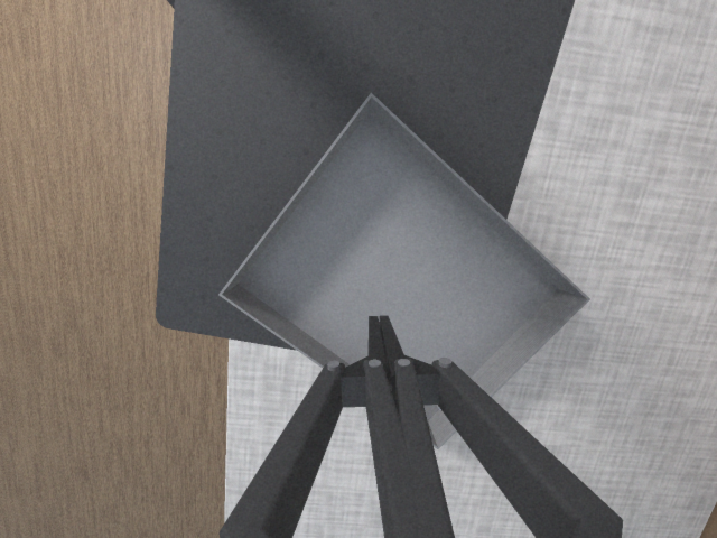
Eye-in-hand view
* **nearest to cam (the surface at (357, 79)|the surface at (46, 337)):** the surface at (357, 79)
* **estimated depth of the tray at (401, 263):** 0.280 m
* **depth order the surface at (96, 302) vs the surface at (589, 94) - farther:** the surface at (96, 302)
* **nearer of the surface at (660, 340) and the surface at (7, 244):** the surface at (660, 340)
